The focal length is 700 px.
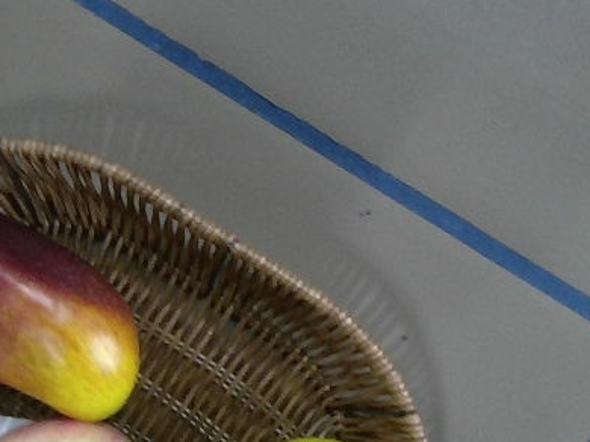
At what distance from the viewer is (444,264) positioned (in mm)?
336

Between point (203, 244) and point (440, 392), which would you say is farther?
point (440, 392)

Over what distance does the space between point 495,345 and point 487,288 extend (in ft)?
0.094

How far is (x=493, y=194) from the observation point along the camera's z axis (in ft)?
1.088

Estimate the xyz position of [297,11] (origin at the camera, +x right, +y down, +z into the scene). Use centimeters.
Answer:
(0.1, -10.0, 33.4)

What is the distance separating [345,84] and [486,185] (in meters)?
0.084

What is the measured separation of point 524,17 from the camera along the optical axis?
32.4 centimetres

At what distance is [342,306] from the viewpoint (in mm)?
342

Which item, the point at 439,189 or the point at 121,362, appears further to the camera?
the point at 439,189

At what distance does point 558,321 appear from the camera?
0.333 meters

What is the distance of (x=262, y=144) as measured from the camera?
1.115 feet

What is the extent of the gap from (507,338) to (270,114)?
159 mm

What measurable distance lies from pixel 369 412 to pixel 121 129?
0.178 meters

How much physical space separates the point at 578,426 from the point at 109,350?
224 mm

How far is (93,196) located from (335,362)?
13.1 cm

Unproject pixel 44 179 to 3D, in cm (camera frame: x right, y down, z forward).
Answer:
(-10.9, -1.8, 31.4)

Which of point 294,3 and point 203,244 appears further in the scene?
point 294,3

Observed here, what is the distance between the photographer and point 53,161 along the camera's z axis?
0.996ft

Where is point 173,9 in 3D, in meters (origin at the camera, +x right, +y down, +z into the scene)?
(-0.058, -0.101, 0.339)

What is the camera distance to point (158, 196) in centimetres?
29.7

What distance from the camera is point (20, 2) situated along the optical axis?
34.6 cm
